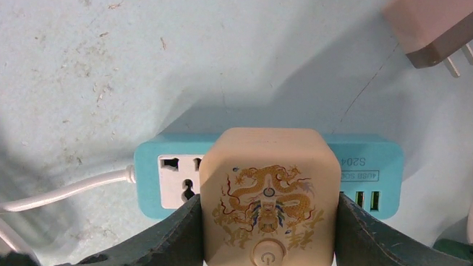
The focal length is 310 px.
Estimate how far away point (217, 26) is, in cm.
19.2
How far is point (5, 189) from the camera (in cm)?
21.6
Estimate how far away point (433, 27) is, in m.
0.17
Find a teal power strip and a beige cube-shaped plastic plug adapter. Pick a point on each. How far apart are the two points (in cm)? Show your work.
Teal power strip: at (371, 158), depth ~ 18.2 cm
Beige cube-shaped plastic plug adapter: at (269, 168), depth ~ 12.0 cm
Gap in the image plane ~ 5.9 cm
Depth gap = 18.2 - 12.0 = 6.2 cm
Total distance = sqrt(gap in the image plane**2 + depth gap**2) = sqrt(5.9**2 + 6.2**2) = 8.6 cm
